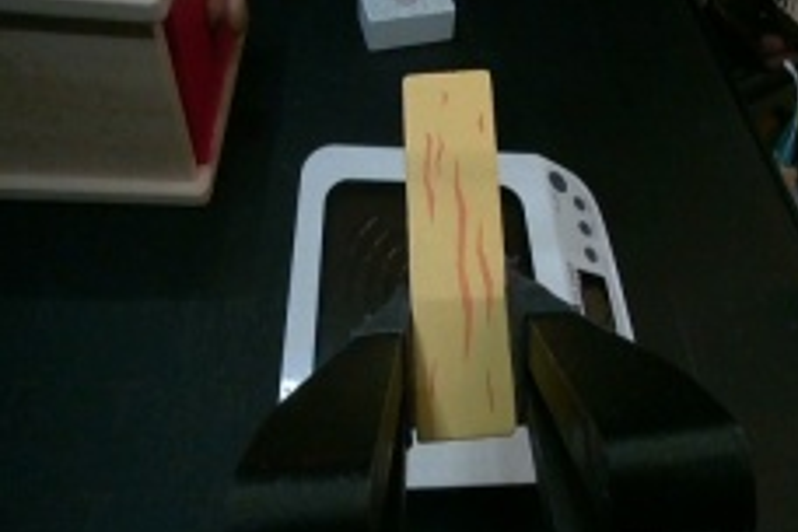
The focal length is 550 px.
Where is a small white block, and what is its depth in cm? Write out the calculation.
Pixel: (407, 8)
Endpoints: (358, 20), (452, 7)
Apparent size = sqrt((452 - 358)^2 + (20 - 7)^2) = 95 px
Actual size ≈ 7.1 cm
Depth = focal length * actual size / apparent size = 550 * 7.1 / 95 = 41.1 cm
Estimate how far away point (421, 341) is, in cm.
12.4
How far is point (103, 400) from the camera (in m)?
0.26
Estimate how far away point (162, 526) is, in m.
0.24
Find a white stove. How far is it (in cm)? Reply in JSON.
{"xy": [554, 253], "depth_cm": 29.5}
